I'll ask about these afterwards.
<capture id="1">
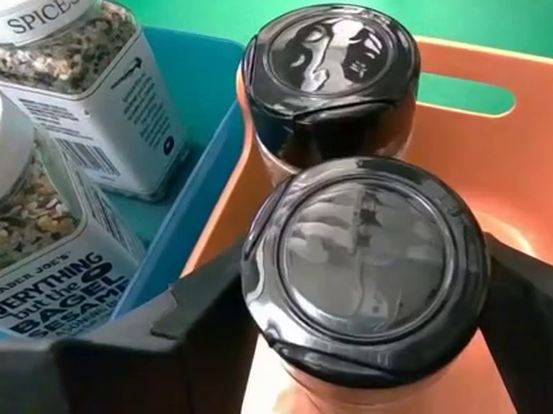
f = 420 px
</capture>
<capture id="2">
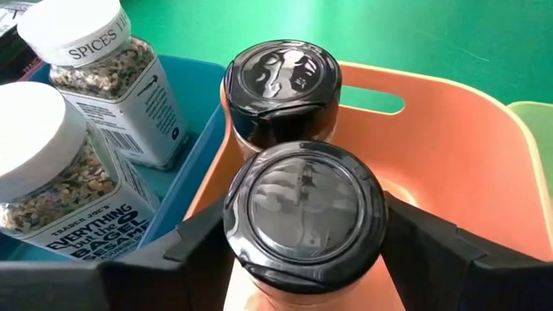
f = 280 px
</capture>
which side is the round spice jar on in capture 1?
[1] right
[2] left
[2] left
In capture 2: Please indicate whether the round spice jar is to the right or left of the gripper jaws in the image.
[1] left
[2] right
[1] left
